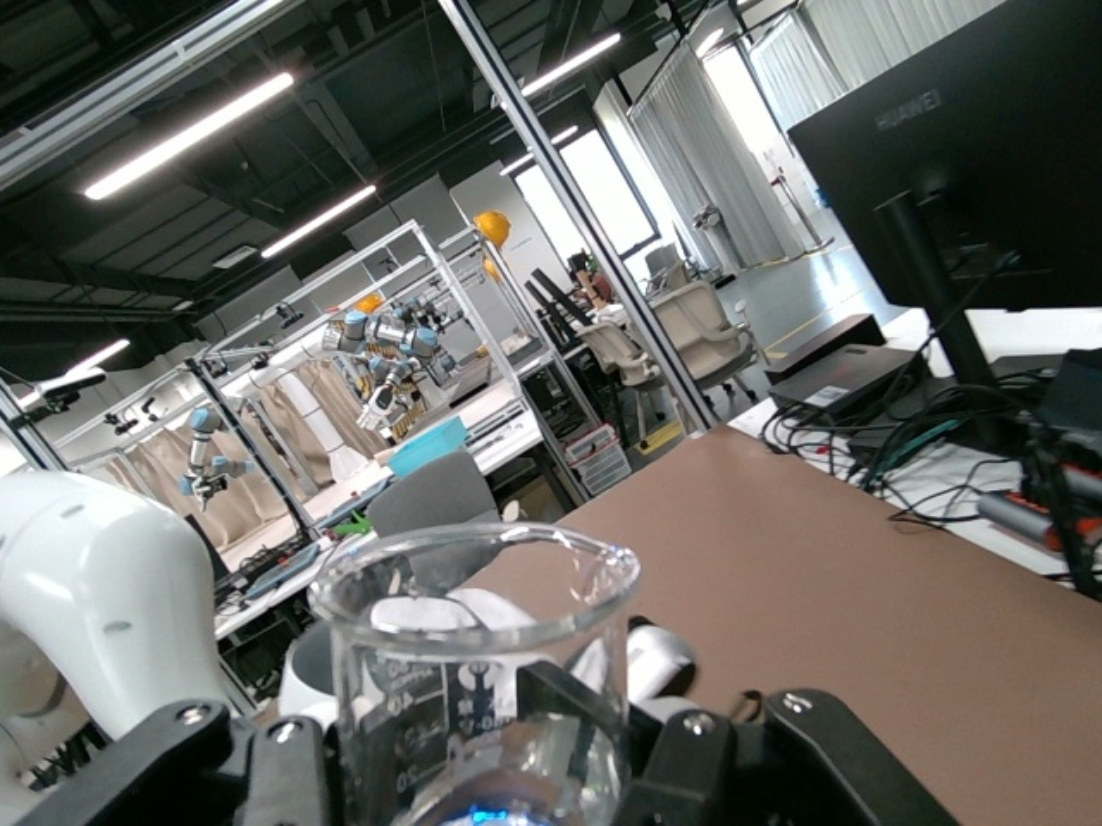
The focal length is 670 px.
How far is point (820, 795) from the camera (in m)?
0.090
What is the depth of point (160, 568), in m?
0.505
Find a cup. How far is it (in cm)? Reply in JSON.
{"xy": [479, 635], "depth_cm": 9.2}
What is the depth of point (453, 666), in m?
0.092
